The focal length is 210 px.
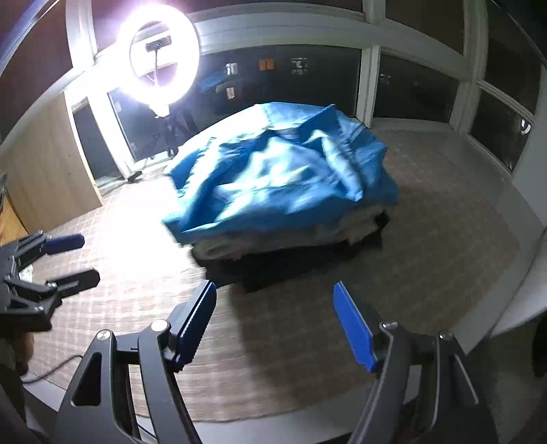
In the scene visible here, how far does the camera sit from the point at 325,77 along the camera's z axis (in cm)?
56.3

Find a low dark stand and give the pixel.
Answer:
(273,266)

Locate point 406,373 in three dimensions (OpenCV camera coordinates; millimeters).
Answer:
(41, 44, 42)

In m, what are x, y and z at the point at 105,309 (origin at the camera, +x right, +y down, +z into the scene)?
(-0.319, 0.159, 0.285)

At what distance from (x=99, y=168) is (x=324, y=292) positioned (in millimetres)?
793

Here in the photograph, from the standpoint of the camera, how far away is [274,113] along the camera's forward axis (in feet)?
0.99

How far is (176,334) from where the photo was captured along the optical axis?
65 millimetres

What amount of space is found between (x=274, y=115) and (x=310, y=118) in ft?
0.20

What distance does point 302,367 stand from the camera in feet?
0.77

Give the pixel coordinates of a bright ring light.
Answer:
(160,58)

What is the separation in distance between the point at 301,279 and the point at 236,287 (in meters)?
0.10

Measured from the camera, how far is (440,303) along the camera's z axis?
25.8 cm

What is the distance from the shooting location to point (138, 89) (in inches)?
13.79

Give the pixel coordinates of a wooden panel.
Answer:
(44,164)

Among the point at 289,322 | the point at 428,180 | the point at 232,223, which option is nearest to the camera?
the point at 232,223

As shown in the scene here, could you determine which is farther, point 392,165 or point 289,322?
point 392,165

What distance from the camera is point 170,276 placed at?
332 millimetres

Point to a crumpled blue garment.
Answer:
(283, 177)

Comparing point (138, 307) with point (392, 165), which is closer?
point (138, 307)

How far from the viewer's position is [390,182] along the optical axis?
0.23m

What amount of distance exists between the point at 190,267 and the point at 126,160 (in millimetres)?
513
